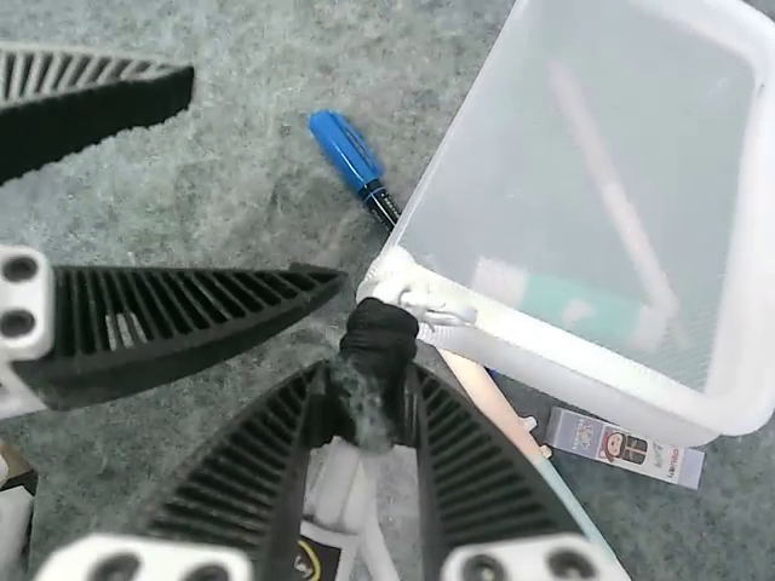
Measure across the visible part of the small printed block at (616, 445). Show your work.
True size: about 6.5 cm
Opposite edges: (548, 425), (700, 470)
Apparent size = sqrt((700 - 548)^2 + (470 - 425)^2) = 159 px
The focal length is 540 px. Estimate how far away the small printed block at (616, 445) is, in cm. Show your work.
Distance from the camera = focal length * true size / apparent size = 540 * 6.5 / 159 = 22.1 cm
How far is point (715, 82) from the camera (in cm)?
26.3
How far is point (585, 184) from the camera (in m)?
0.251
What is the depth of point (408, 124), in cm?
25.8
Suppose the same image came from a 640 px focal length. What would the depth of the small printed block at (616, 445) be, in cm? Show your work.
Distance from the camera = focal length * true size / apparent size = 640 * 6.5 / 159 = 26.2 cm
